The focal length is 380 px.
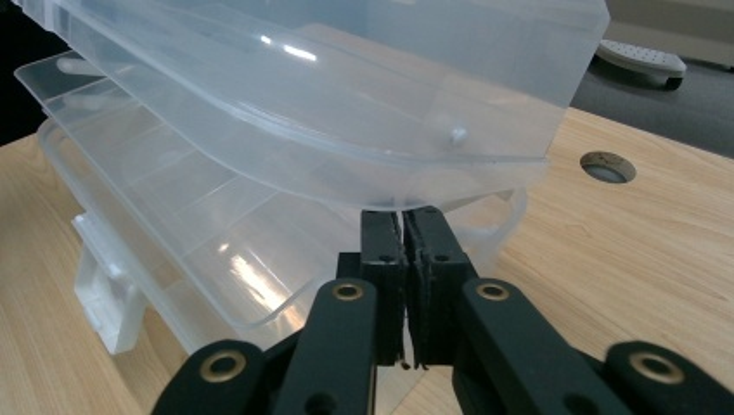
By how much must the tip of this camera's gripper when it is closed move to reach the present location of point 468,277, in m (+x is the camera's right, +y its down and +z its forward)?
(0.012, 0.008, -0.035)

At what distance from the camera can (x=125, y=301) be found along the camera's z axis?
0.20 metres

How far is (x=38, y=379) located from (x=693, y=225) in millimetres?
511

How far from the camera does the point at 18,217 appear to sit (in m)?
0.37

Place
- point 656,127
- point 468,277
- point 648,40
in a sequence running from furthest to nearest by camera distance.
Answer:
point 656,127
point 648,40
point 468,277

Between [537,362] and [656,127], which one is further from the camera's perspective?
[656,127]

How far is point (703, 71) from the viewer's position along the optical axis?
5.323 feet

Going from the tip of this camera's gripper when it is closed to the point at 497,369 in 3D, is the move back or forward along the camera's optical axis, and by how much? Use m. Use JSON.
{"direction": "back", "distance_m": 0.056}

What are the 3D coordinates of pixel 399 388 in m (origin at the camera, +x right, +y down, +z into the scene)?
(0.021, 0.114, 0.235)

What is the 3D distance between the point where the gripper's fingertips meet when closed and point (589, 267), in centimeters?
24.9

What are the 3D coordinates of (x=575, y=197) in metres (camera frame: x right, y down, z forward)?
(0.193, -0.008, 0.345)

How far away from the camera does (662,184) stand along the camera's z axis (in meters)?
0.35

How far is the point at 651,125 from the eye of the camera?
1.39m

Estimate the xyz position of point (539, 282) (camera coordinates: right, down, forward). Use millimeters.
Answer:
(132, 58, 286)

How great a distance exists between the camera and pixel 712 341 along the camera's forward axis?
0.25 metres

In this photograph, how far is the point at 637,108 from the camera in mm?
1464

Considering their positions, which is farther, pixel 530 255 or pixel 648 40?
pixel 648 40

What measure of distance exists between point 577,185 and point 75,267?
1.496 feet

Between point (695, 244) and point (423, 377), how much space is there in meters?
0.25

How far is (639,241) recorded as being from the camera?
0.31 meters

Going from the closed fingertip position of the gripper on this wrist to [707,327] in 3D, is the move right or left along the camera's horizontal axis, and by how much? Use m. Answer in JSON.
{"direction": "right", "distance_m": 0.224}

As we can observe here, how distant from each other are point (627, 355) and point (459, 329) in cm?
2.8

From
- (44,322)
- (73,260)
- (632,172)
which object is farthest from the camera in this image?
(632,172)

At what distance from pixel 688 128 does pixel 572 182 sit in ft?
4.67

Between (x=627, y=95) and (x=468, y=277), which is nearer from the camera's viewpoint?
(x=468, y=277)

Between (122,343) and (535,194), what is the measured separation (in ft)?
1.11

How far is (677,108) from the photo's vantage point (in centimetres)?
144.9
